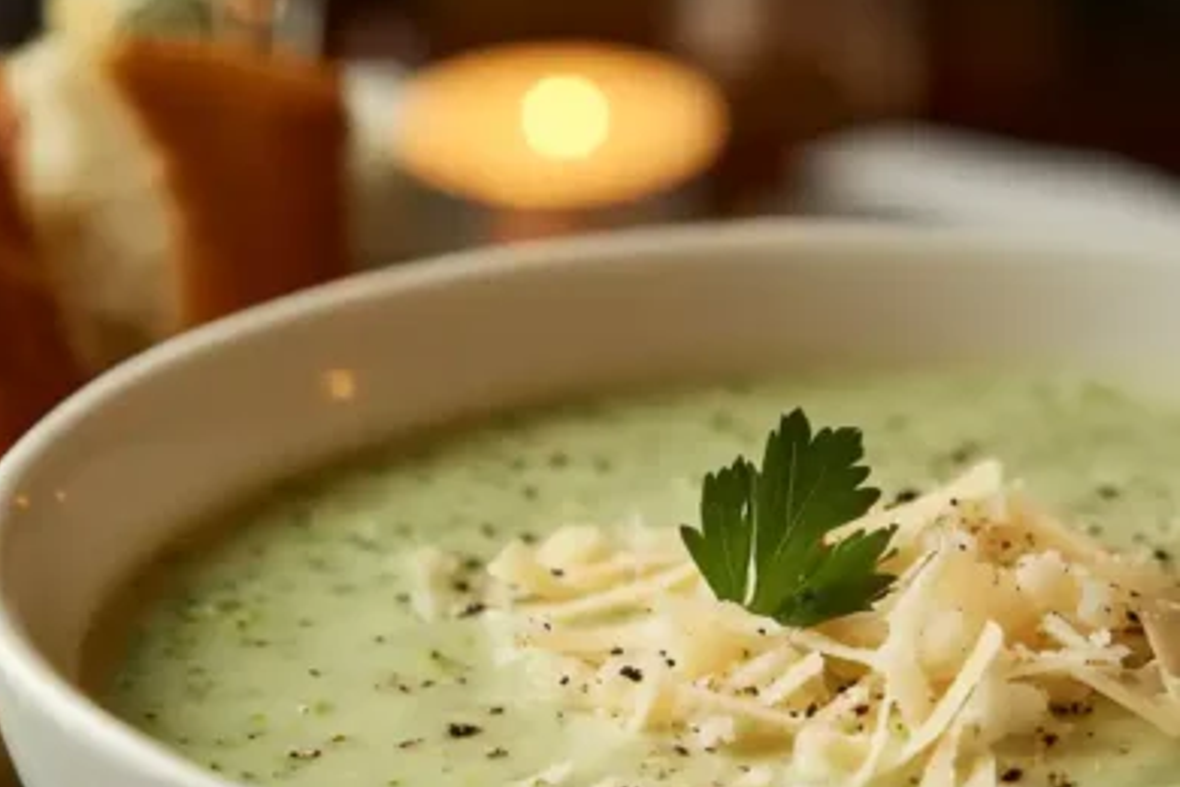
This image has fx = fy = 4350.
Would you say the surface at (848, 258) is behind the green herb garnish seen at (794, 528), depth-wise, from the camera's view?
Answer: Yes
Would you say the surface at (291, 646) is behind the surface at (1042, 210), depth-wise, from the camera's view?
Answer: No
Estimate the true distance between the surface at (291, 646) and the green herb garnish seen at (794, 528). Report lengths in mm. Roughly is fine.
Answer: 60 mm
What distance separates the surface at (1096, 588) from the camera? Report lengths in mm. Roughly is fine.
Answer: 461 mm
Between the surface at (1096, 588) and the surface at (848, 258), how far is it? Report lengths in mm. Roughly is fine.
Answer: 112 mm
